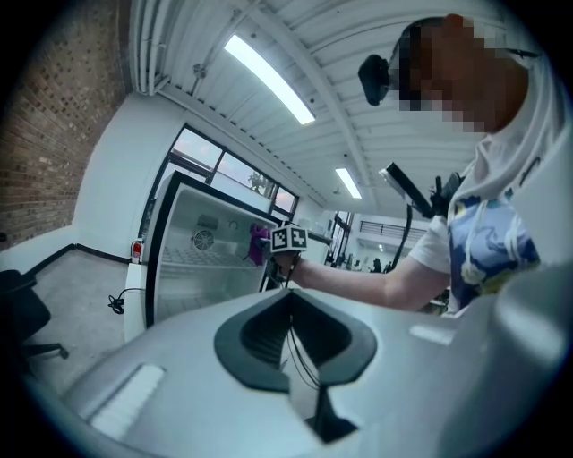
whats closer to the camera the fridge seen at (192, 260) or pixel (234, 158) the fridge seen at (192, 260)
Could you tell me how far apart pixel (312, 164) and the fridge seen at (192, 260) really are, in millimetres? roughly 2824 mm
Give me the depth of pixel (253, 233). Report lengths in millimetres. roughly 456 mm
Does pixel (312, 164) appear deeper in the image than pixel (170, 241)? Return a boolean. true
the depth at pixel (279, 265), in millimetres? roughly 363 mm
How far does the camera sit from pixel (285, 240), in millimetres? roughly 338 mm
Is the gap between the camera and pixel (197, 222) smaller than 700 mm? Return a boolean. true
